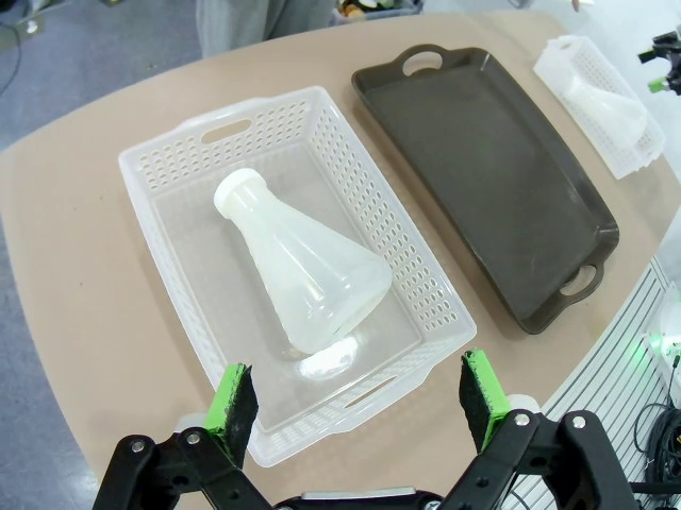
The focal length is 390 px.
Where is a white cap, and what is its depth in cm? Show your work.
Location: (239, 175)
Opposite edges: (215, 206), (256, 171)
Span in the image = sqrt((256 - 215)^2 + (206 - 171)^2) = 54 px
Actual span: about 5.0 cm
Distance = focal length * actual span / span in the image = 390 * 5.0 / 54 = 36.1 cm
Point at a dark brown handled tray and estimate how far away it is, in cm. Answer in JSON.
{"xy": [521, 201], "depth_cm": 47.8}
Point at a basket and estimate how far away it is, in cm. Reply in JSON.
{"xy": [294, 137], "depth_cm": 41.3}
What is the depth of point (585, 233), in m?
0.495
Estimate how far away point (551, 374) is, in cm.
41.0
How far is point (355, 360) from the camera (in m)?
0.363
